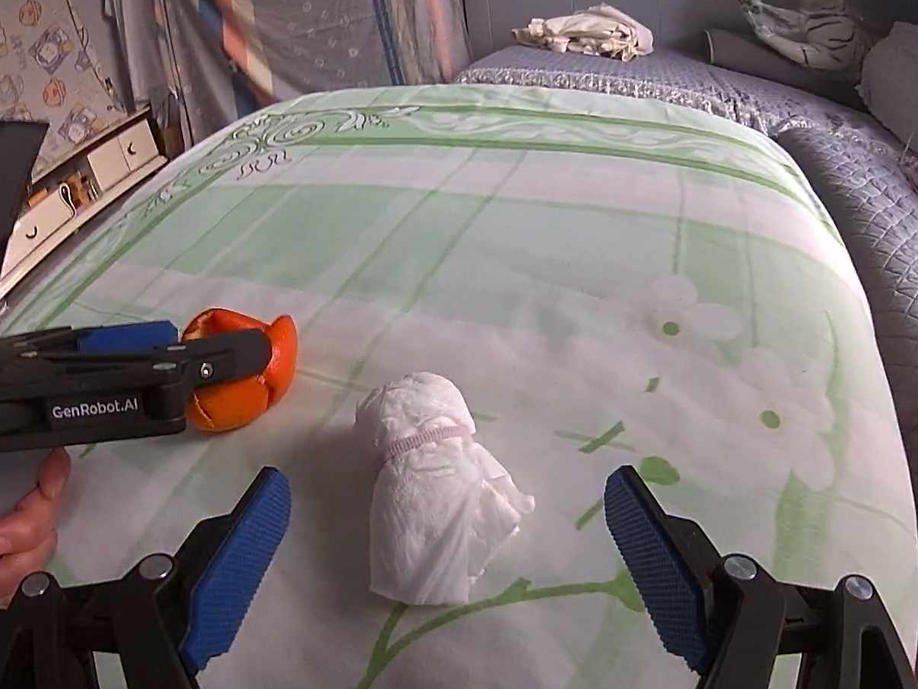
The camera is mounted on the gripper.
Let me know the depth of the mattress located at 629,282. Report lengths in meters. About 0.228 meters.
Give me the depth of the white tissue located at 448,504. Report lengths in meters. About 0.127 meters.
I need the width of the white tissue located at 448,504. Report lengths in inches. About 1.7 inches.
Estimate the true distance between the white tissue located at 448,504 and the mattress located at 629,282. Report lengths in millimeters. About 159 millimeters.
